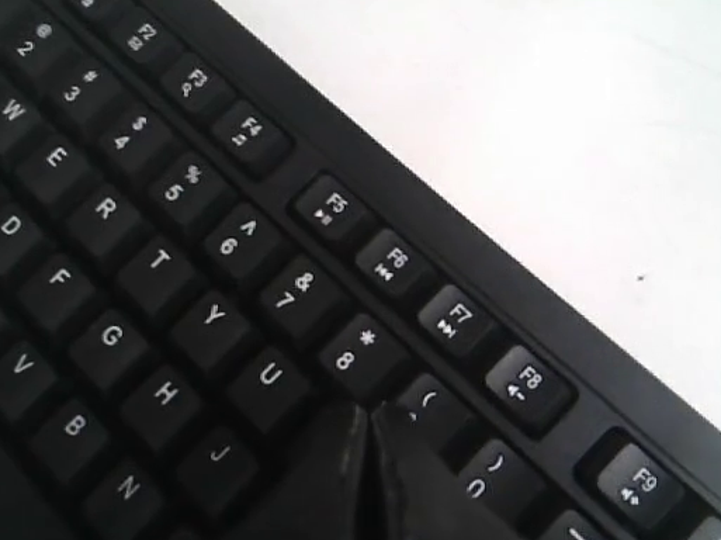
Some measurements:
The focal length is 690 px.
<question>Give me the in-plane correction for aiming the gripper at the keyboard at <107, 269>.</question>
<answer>Needs 2.3 inches left and 0.9 inches up to point at the keyboard at <107, 269>.</answer>
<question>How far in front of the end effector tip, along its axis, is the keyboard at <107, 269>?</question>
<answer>About 2.1 inches, forward only.</answer>
